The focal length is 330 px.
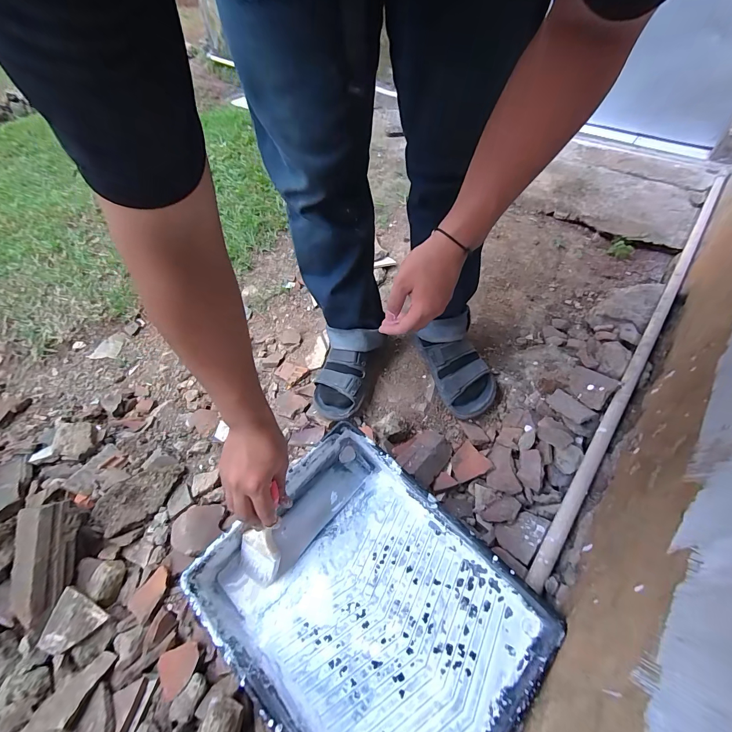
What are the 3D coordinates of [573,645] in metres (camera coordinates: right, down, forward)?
(0.211, 0.283, 0.338)

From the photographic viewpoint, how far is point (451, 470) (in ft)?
1.96

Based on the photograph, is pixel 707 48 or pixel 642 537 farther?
pixel 707 48

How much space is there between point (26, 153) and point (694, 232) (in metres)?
2.76

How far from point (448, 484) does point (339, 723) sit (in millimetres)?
329

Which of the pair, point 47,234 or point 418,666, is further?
point 47,234

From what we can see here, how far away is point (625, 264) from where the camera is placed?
0.94m

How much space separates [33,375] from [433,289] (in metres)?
1.05

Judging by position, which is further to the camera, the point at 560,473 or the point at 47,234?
the point at 47,234

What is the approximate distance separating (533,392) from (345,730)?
57.0 centimetres

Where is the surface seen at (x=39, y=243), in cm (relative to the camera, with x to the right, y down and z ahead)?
(-110.6, -41.4, 113.3)

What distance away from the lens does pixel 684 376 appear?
47.6cm

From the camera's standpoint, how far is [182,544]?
47.2 cm

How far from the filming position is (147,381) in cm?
78.7

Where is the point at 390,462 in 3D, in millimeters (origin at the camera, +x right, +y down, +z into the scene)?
(33, 132, 457)

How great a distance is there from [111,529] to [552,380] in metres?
0.80

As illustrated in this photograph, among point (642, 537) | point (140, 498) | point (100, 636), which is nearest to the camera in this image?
point (642, 537)

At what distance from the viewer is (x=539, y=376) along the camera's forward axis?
66.7 cm

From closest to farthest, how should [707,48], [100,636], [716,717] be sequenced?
[716,717], [100,636], [707,48]

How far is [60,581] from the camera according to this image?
1.496ft

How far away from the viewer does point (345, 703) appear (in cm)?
36.3

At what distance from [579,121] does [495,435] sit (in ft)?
1.58

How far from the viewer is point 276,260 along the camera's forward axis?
103.2cm
